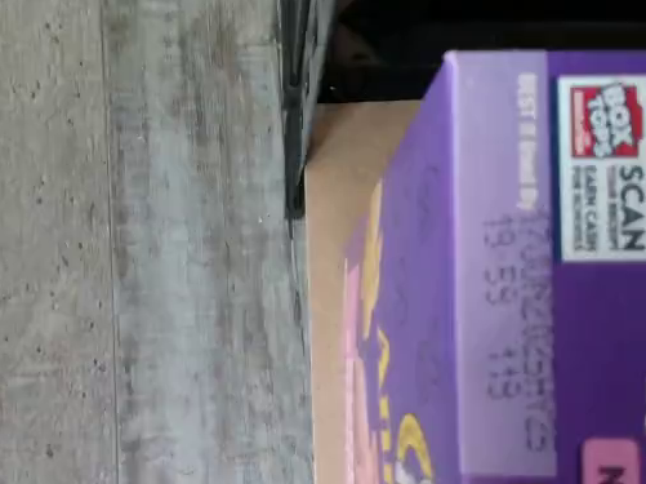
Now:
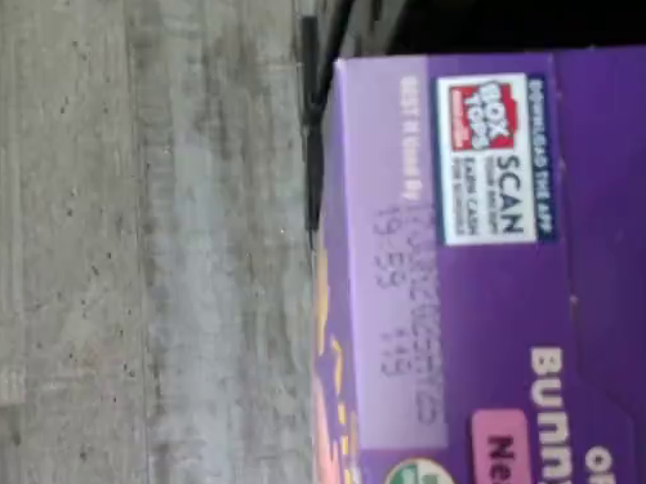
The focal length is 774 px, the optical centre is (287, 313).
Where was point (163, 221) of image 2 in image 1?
[136, 209]
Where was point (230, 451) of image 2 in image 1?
[203, 449]
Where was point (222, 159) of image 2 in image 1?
[198, 144]
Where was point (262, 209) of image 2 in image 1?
[240, 198]
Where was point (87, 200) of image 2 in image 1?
[57, 188]
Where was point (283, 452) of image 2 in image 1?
[258, 450]
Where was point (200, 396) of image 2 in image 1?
[173, 392]
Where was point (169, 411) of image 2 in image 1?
[140, 407]
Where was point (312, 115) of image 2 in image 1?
[290, 98]
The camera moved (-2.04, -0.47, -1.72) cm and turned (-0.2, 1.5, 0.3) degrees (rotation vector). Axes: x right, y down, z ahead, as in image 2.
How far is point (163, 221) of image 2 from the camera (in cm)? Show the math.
Match in image 1: (136, 209)
Lens distortion: small
With the camera's turn undone = (136, 209) rotated by (0.2, -1.5, -0.3) degrees = (114, 207)
Parallax in x = 114 - 163 = -49 px
Pixels from centre = 114 - 287 = -173 px
Depth = (focal length * move right - pixels from centre * move ahead) / parallax = (774 * (-2.04) - (-173) * (-1.72)) / (-49) = (-1578.96 - 297.56) / (-49) = -1876.52 / (-49) = 38.3 cm
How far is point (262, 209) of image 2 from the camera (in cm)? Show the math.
Match in image 1: (240, 198)
Lens distortion: small
With the camera's turn undone = (240, 198) rotated by (0.2, -1.5, -0.3) degrees = (219, 195)
Parallax in x = 219 - 262 = -43 px
Pixels from centre = 219 - 287 = -68 px
Depth = (focal length * move right - pixels from centre * move ahead) / parallax = (774 * (-2.04) - (-68) * (-1.72)) / (-43) = (-1578.96 - 116.96) / (-43) = -1695.92 / (-43) = 39.4 cm
